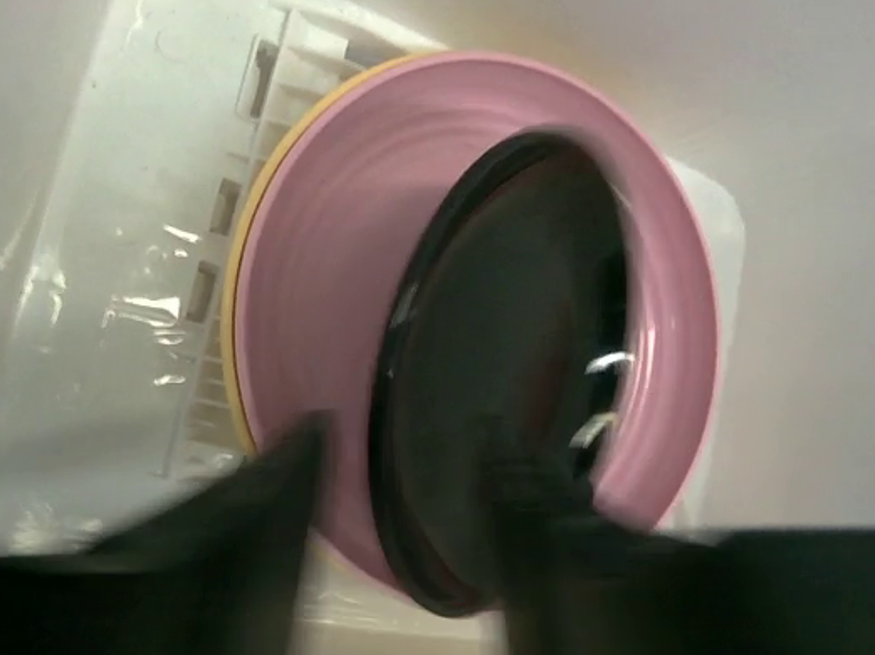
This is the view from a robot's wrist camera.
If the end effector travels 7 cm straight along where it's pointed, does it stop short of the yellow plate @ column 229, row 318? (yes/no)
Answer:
No.
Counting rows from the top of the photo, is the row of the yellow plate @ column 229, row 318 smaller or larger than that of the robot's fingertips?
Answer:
Smaller.
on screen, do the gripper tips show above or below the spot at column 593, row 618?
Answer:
Above.
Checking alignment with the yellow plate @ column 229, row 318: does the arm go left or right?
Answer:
Left.
